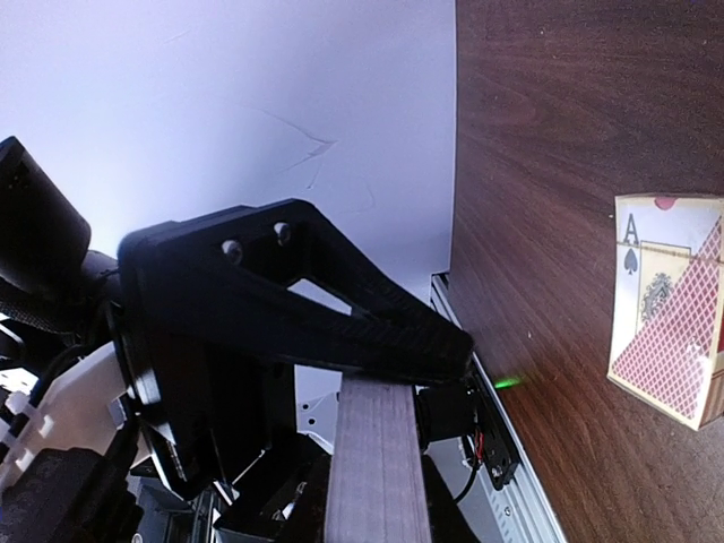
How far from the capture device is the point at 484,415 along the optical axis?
37.5cm

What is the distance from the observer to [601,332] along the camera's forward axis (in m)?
0.198

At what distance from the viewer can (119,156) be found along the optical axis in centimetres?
42.7

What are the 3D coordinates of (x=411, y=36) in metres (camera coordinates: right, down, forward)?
(0.050, -0.264, 0.382)

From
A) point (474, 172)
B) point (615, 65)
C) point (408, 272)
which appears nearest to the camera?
point (615, 65)

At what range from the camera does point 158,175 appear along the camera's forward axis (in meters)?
0.450

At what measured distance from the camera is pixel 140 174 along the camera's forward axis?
446 millimetres

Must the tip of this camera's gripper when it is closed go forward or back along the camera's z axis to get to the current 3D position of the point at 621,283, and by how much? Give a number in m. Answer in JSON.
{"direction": "forward", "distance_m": 0.061}

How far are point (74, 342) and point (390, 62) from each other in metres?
0.409

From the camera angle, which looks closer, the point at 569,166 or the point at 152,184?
the point at 569,166

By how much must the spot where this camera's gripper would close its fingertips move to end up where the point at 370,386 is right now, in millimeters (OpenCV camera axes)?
(-1, -25, 0)

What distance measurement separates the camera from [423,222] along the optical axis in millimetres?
515

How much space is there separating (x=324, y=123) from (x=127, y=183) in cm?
28.5

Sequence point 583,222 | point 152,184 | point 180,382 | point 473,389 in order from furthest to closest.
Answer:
point 152,184 > point 473,389 > point 583,222 > point 180,382

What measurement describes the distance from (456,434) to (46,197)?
0.412 metres

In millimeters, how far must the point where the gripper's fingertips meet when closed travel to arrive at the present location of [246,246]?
70

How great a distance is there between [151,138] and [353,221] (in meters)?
0.295

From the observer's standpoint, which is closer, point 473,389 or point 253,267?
point 253,267

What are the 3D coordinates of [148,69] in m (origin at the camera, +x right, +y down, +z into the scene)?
(-0.268, -0.244, 0.374)

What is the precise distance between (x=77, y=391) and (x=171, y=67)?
1.414ft

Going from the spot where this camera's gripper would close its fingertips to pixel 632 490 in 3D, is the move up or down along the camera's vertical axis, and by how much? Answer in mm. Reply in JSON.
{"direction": "down", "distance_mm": 73}

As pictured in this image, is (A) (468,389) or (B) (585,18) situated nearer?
(B) (585,18)

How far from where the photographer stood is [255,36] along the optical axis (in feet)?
1.226

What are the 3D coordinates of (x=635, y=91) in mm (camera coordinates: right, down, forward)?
(131, -87, 143)

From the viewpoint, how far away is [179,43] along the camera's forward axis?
1.195 feet

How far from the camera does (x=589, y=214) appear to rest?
200mm

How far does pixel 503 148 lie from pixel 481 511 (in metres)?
0.419
